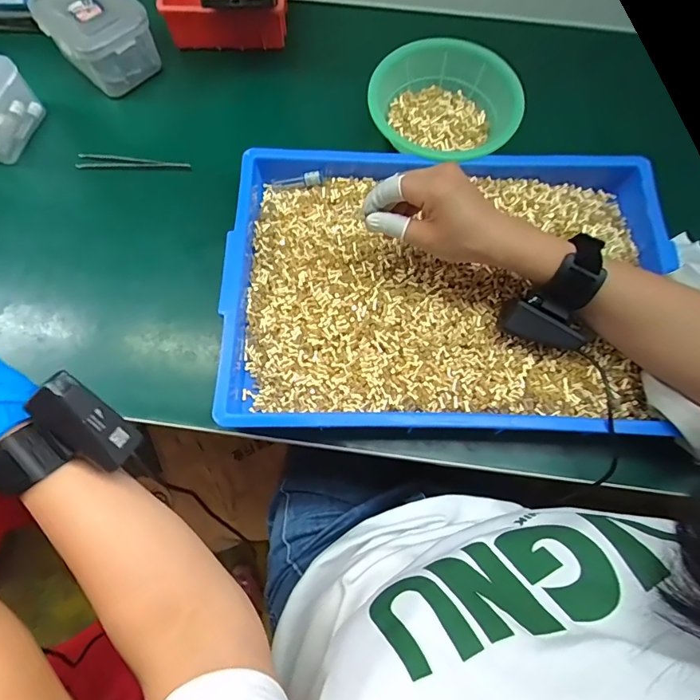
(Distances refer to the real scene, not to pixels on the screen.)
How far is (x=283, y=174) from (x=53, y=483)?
1.191ft

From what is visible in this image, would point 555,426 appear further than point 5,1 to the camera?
No

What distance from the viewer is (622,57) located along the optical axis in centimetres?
30.2

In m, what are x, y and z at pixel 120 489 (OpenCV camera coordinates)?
(-0.161, 0.098, 0.312)

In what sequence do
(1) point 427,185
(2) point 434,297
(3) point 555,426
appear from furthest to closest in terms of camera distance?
(2) point 434,297 → (3) point 555,426 → (1) point 427,185

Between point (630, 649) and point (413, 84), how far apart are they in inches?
22.69

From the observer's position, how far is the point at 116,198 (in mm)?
499

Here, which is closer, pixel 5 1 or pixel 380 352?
pixel 380 352

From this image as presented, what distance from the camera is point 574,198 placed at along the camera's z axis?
19.07 inches

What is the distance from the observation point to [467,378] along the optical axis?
40.9 cm

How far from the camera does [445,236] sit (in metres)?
0.361

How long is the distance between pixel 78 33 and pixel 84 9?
4.5cm

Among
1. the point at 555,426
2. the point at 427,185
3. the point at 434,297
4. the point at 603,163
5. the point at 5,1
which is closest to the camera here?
the point at 427,185

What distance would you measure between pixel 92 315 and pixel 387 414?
12.45 inches

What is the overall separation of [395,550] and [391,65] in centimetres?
51.0

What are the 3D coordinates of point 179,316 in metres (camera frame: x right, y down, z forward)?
(-0.175, -0.035, 0.458)

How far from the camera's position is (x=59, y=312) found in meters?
0.456

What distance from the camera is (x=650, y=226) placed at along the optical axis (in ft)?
1.552

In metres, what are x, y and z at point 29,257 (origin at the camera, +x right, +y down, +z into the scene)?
(-0.347, -0.100, 0.481)

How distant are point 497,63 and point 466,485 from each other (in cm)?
48.0

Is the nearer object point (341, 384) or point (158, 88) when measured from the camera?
point (341, 384)

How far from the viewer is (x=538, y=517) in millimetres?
316

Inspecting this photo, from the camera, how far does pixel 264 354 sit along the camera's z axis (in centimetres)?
42.6
